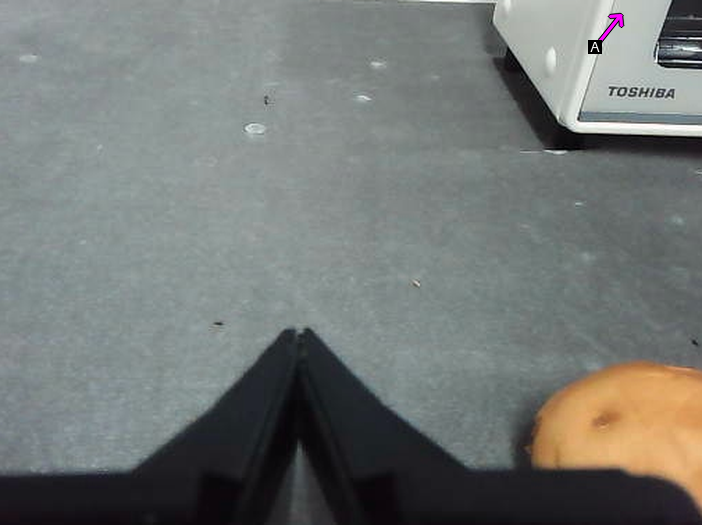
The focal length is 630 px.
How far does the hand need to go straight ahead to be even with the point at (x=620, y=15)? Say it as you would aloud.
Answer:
Twenty-eight centimetres
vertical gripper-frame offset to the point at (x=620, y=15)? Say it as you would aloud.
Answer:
Up by six centimetres
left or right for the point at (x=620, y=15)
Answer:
Right
